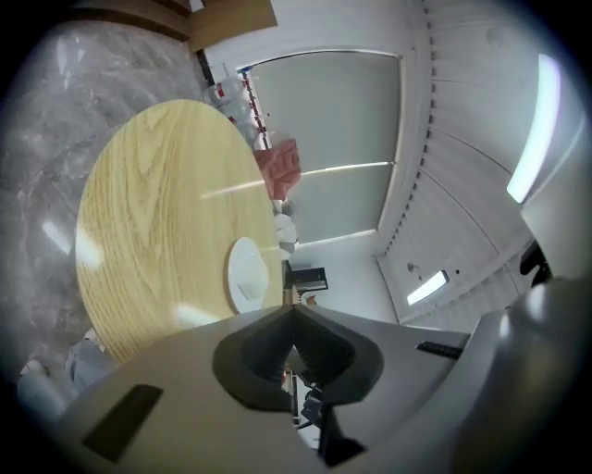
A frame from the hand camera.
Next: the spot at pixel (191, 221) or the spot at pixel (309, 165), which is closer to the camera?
spot at pixel (191, 221)
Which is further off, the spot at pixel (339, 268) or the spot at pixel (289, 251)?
spot at pixel (339, 268)
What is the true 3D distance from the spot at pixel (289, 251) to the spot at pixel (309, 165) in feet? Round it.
5
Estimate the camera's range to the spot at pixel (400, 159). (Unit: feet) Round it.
6
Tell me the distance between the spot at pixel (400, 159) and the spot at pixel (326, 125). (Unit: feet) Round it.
4
